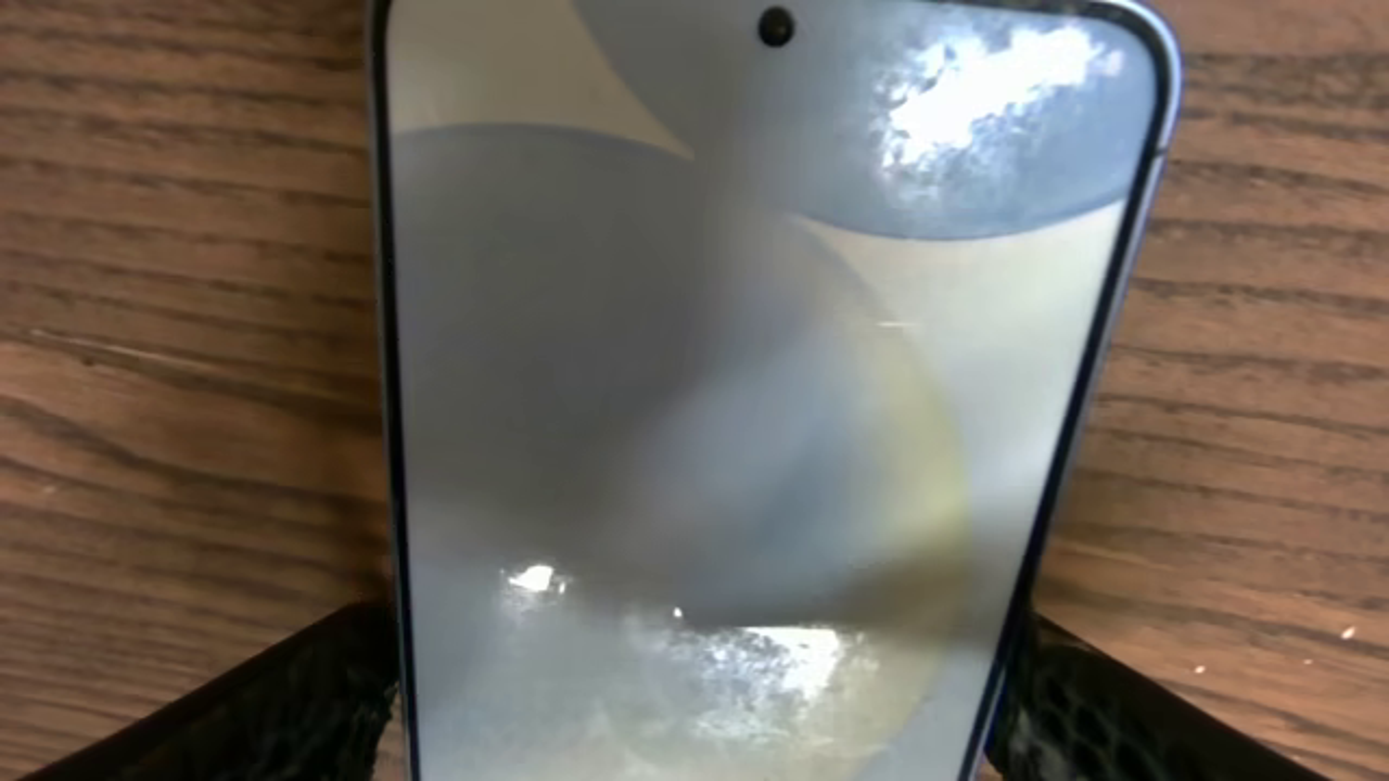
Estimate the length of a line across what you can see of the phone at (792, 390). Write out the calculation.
Actual size ≈ 7.3 cm
Edge pixels: (387, 390), (1088, 390)
Apparent size = 1088 - 387 = 701 px
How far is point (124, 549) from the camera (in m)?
0.093
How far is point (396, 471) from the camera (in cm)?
7.7
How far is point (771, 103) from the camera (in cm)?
6.2
